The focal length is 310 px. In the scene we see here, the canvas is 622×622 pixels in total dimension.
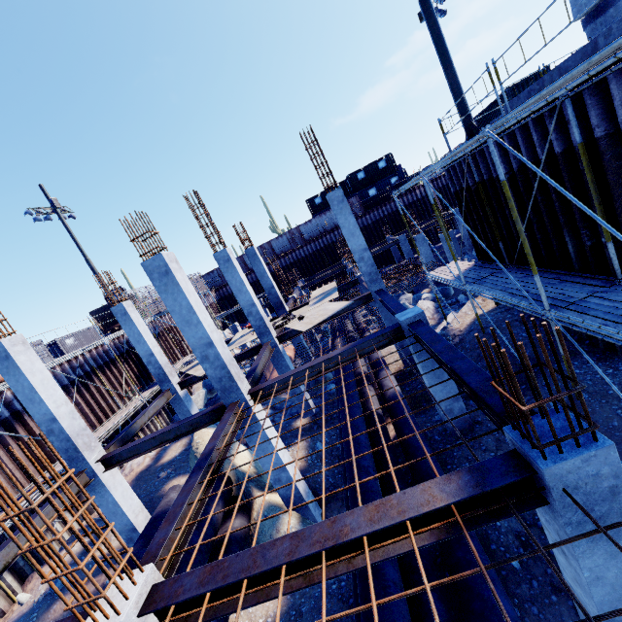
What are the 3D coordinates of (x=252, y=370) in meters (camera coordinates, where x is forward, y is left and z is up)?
(10.11, 1.91, -1.94)

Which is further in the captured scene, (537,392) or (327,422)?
(327,422)

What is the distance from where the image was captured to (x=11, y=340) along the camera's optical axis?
8281 mm

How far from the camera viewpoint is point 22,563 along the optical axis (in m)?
11.1

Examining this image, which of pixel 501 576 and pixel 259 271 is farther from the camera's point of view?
pixel 259 271

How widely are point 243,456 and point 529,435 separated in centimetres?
983

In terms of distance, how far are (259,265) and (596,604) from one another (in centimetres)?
1631

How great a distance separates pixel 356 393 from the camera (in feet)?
33.6

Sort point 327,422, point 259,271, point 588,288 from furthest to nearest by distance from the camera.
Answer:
point 259,271, point 327,422, point 588,288

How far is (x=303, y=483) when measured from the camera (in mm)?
9172

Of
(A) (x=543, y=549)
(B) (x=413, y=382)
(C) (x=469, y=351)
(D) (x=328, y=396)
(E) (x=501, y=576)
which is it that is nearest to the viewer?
(A) (x=543, y=549)

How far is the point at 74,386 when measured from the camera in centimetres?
1593

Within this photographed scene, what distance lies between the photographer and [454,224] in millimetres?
38938

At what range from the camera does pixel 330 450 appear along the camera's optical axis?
12.3 meters

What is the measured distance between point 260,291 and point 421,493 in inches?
1396

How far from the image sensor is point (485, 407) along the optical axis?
3.97 m

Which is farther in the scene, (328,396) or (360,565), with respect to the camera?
(328,396)

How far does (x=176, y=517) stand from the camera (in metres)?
4.70

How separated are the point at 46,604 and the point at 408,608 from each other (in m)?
11.3

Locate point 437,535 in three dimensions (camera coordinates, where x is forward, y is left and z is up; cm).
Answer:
(306, -125, -221)

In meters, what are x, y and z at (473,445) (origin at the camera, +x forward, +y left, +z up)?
(7.62, -3.99, -3.30)

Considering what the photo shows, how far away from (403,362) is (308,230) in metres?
28.3

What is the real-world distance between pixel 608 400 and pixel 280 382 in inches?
291
